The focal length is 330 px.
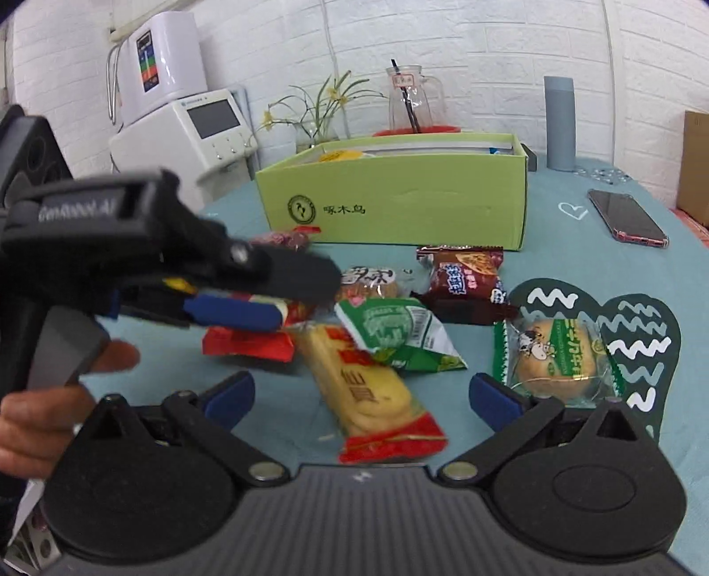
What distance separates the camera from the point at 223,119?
2.495ft

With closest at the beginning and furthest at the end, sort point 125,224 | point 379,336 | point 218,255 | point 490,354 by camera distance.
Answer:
point 125,224 → point 218,255 → point 379,336 → point 490,354

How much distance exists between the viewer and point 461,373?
0.19m

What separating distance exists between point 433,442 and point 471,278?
0.12 metres

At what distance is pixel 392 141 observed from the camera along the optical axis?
0.42 meters

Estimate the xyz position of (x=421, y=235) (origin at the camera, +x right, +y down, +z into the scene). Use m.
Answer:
(0.057, -0.058, 0.316)

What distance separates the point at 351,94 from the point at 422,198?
547mm

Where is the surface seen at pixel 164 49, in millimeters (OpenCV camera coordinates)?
(-523, -642, 568)

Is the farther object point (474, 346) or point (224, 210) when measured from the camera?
point (224, 210)

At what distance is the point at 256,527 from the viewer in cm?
3.9

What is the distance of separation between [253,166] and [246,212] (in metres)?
0.48

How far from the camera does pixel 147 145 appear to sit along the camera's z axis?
72.2 centimetres

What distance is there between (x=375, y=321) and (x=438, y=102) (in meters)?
0.62

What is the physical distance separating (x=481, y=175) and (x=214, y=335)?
0.25 meters

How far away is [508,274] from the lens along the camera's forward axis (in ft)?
0.86

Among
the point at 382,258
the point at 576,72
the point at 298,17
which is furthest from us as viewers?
the point at 298,17

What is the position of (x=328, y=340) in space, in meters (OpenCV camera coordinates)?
(-0.018, 0.024, 0.173)

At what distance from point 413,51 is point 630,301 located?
0.71m

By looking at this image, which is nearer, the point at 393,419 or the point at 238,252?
the point at 238,252

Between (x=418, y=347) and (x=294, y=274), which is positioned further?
(x=418, y=347)

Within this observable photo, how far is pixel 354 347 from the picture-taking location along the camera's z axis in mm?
172

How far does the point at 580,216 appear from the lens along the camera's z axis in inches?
13.34

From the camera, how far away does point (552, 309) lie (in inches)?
8.50
